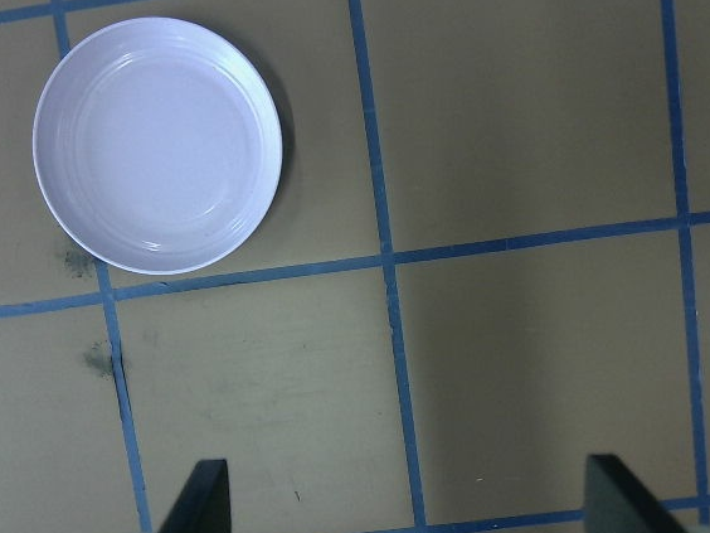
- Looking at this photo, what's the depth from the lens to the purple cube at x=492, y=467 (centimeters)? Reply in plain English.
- The camera can't see the purple cube from here.
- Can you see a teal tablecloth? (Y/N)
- N
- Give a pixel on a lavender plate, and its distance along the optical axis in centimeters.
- x=159, y=145, 47.7 cm
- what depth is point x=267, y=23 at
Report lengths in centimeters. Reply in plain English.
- In camera coordinates, point x=267, y=23 has a depth of 46.5 cm.
